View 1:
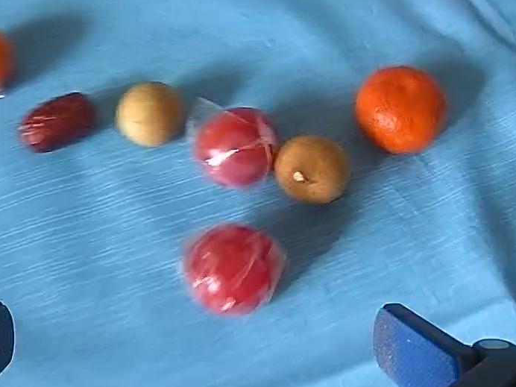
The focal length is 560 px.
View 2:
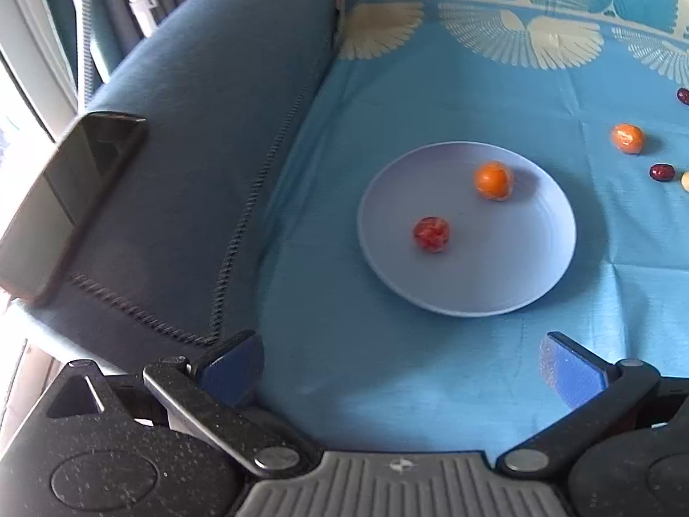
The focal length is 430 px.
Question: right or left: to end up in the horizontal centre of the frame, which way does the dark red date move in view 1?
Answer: Right

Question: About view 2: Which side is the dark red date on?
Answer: Right

